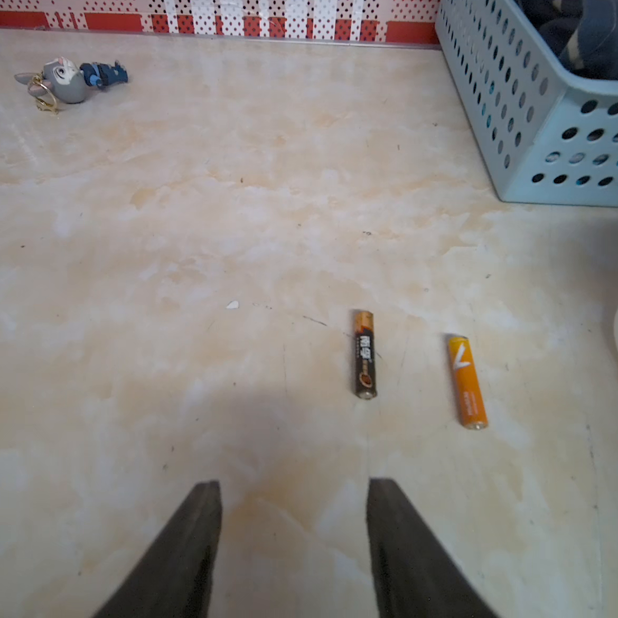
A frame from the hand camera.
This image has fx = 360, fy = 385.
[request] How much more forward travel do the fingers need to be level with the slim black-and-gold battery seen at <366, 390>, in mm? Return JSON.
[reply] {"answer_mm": 72}
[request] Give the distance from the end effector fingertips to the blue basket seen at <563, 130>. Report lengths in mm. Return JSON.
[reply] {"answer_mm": 237}
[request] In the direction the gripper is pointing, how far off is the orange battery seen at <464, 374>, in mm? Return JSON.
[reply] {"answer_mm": 80}
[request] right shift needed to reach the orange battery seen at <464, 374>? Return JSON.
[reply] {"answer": true}
